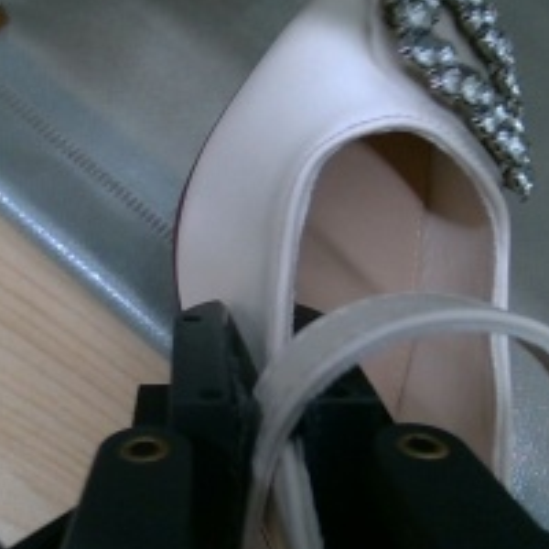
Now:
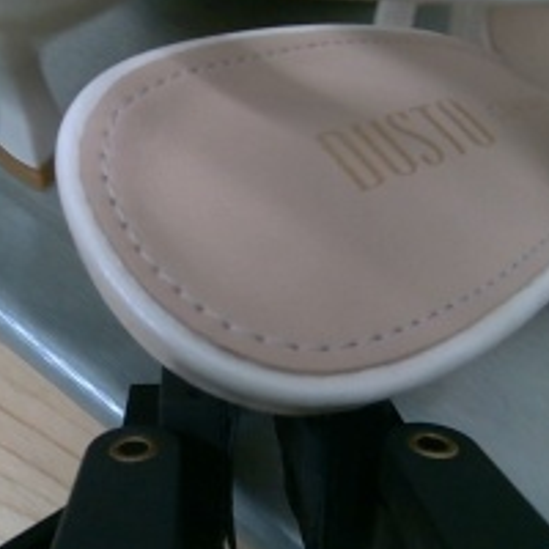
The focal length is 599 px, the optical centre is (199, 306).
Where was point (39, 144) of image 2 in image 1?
out of view
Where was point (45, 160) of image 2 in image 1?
out of view
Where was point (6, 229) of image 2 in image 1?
out of view
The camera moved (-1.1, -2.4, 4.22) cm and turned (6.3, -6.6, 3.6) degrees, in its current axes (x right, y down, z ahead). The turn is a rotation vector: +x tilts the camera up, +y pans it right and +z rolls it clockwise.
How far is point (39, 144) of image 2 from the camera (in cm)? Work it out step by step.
Match in image 1: out of view, so can't triangulate
Estimated depth ≈ 13.4 cm
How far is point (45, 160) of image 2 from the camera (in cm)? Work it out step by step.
Match in image 1: out of view, so can't triangulate
Estimated depth ≈ 13.9 cm
